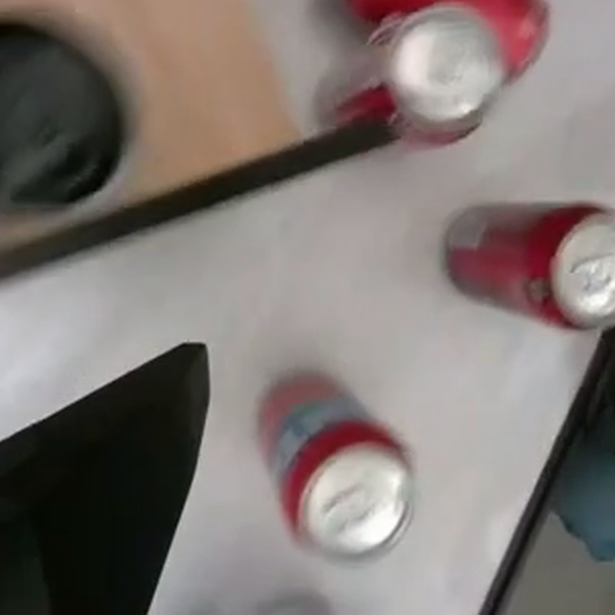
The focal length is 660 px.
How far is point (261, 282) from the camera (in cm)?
39.6
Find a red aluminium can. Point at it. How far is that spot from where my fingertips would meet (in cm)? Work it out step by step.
Where the fingertips would meet: at (402, 370), depth ~ 11.0 cm
Red aluminium can: at (339, 461), depth ~ 28.2 cm
Ahead = object depth - fingertip depth = 28.2 - 11.0 = 17.2 cm
Right of the fingertips ~ -1.1 cm
Down from the fingertips ~ 6.9 cm
Total distance = sqrt(ahead**2 + right**2 + down**2) = sqrt(17.2**2 + (-1.1)**2 + 6.9**2) = 18.6 cm
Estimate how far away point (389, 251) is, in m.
0.416
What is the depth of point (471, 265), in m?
0.376
